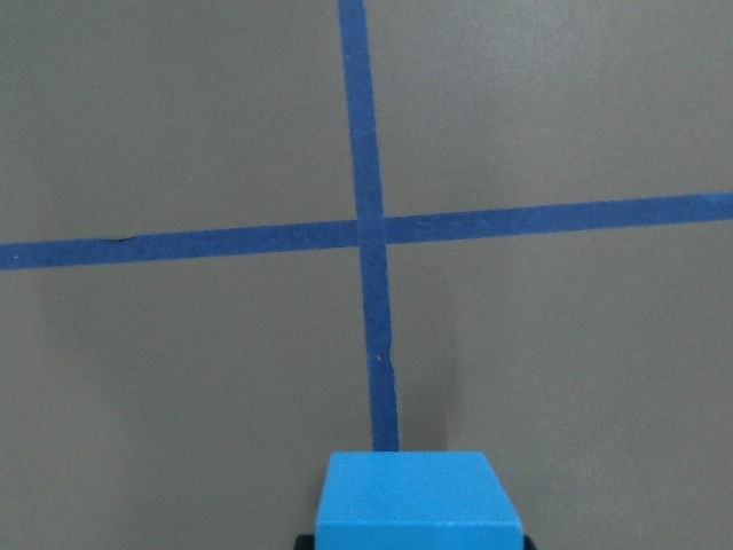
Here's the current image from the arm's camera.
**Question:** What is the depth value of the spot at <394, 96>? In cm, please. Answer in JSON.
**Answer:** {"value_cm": 19.7}

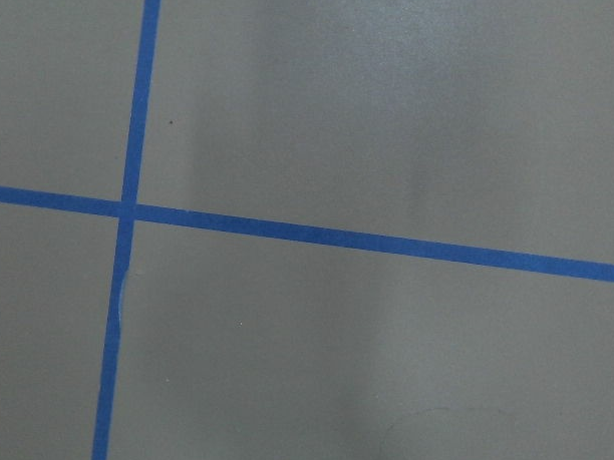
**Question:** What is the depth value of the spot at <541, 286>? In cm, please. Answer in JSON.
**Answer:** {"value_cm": 27.6}

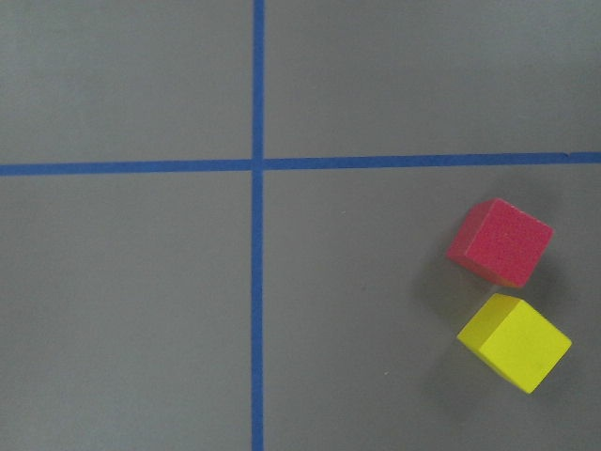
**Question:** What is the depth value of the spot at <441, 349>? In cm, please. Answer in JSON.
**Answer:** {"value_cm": 36.7}

